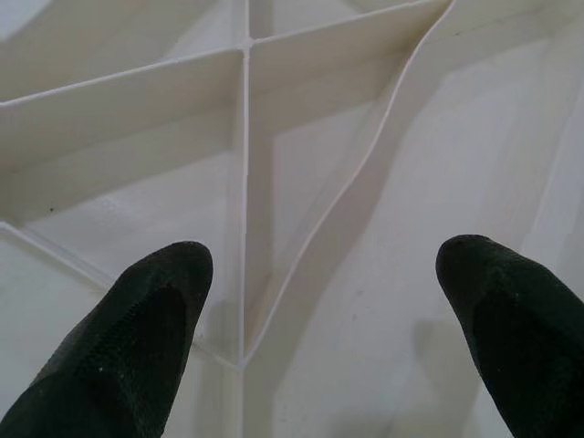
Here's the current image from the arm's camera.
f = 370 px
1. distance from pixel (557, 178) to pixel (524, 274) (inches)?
5.8
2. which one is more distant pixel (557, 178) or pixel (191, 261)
pixel (557, 178)
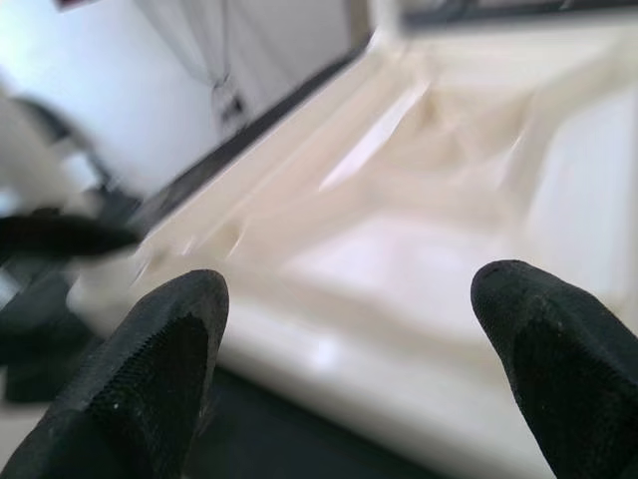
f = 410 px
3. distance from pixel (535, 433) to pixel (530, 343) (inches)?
0.7
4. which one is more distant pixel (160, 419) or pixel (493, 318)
pixel (493, 318)
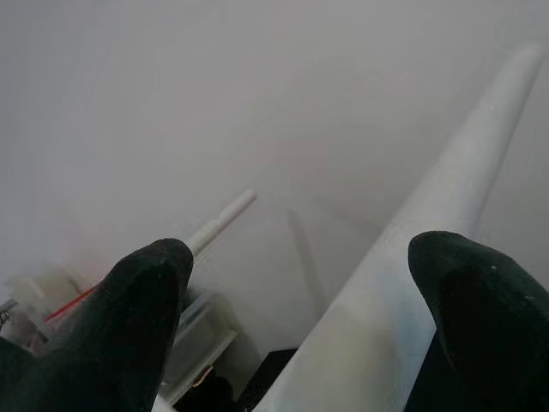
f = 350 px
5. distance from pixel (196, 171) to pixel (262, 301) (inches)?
14.7
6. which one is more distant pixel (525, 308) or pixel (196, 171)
pixel (196, 171)
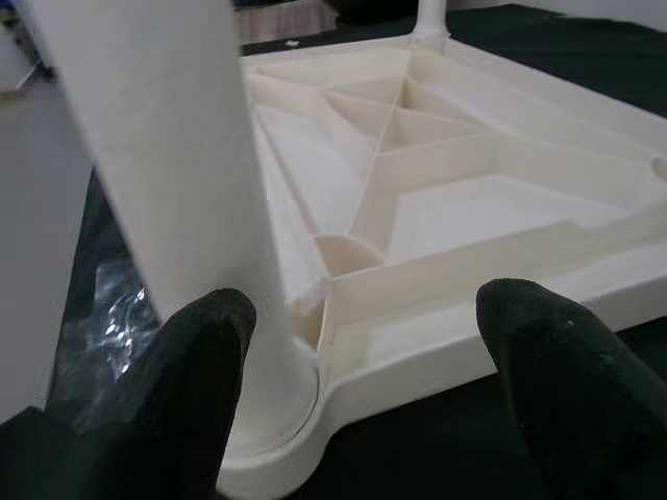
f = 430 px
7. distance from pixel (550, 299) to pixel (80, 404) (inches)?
8.4
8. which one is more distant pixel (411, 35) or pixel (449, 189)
pixel (411, 35)
